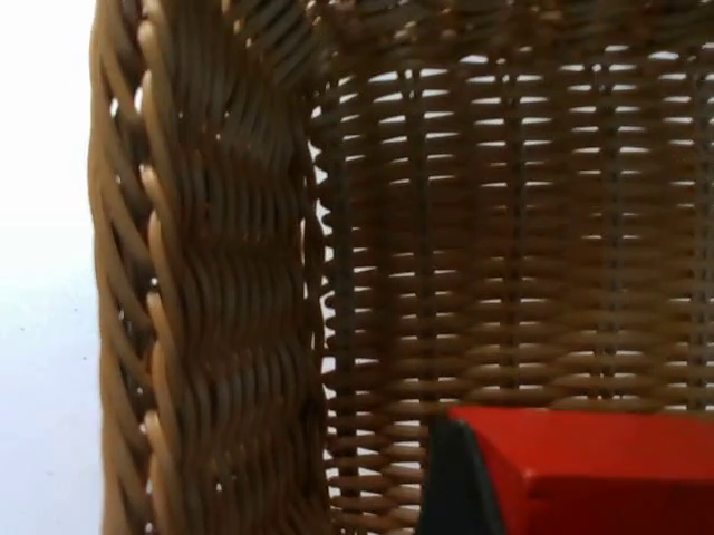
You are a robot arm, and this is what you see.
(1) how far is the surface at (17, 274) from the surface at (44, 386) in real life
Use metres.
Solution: 0.042 m
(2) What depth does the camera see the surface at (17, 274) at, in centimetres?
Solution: 24.2 cm
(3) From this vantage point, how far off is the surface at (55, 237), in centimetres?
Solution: 25.0 cm
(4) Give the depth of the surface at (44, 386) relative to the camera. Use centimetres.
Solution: 23.1 cm
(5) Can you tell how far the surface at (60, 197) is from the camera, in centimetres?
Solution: 25.6 cm
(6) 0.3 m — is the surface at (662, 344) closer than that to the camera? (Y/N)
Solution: Y
